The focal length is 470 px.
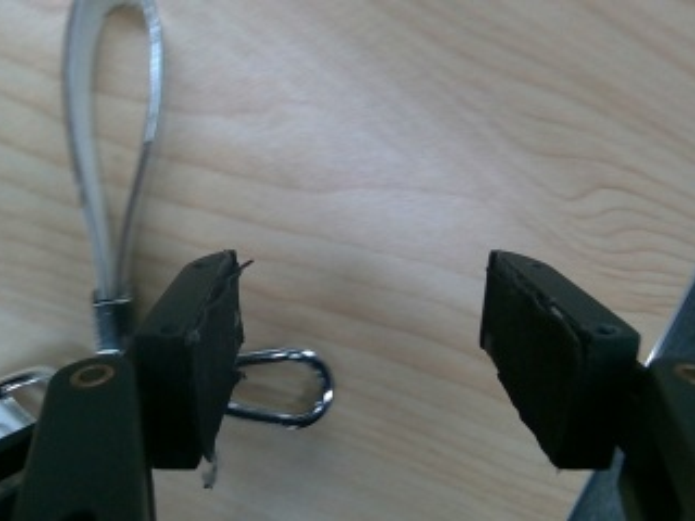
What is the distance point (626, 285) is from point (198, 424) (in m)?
0.150

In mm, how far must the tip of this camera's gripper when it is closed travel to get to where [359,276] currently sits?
26

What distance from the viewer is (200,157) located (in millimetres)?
125

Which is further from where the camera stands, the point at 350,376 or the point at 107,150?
the point at 350,376

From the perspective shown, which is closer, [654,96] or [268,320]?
[268,320]

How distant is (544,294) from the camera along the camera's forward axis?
0.082m

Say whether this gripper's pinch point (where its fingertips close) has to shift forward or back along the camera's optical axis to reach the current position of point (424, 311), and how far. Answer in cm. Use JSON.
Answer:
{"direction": "forward", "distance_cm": 3.3}

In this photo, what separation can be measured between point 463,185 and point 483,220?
0.013m

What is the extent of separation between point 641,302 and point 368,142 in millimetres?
110

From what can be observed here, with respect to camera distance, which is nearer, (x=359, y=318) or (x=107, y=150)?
(x=107, y=150)

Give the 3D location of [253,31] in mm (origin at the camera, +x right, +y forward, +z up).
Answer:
(-26, 126, 62)

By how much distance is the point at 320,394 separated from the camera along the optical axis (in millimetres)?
138

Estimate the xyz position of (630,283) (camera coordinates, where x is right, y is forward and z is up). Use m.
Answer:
(0.095, 0.163, -0.008)

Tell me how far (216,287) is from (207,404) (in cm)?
2.0

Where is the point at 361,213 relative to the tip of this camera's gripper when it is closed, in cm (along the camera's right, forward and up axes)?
(0.1, 2.5, 2.0)

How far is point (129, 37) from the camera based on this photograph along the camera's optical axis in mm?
118

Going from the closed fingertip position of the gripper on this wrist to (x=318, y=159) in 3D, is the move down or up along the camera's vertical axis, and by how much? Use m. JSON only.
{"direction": "up", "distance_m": 0.035}

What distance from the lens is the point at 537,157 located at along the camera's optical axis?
150mm

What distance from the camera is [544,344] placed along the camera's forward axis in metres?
0.079

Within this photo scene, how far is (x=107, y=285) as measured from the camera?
116mm

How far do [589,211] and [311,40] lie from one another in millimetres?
103

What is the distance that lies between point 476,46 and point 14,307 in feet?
0.484

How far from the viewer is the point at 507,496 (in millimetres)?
158

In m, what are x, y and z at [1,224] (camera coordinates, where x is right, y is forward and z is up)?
(-0.087, 0.114, 0.009)

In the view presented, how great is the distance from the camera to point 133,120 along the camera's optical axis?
0.395 feet
